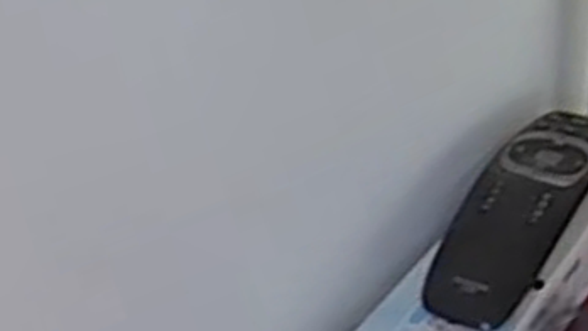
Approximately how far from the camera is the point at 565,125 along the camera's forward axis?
0.579 metres

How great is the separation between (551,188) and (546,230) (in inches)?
0.95

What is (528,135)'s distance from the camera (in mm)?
566

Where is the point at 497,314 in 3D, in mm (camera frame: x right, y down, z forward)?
(82, 61, 486)

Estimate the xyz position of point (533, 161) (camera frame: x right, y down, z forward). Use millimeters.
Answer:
(108, -2, 543)

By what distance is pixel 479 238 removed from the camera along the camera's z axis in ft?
1.650

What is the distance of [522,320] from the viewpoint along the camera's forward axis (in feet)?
1.622

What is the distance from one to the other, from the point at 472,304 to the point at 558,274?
0.054 meters

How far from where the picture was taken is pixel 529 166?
1.773 ft

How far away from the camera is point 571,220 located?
0.526 metres

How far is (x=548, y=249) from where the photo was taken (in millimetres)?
506

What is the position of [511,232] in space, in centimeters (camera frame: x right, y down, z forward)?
(9.2, 2.8, 50.8)

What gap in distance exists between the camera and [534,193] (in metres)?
0.523

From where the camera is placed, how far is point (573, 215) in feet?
1.727
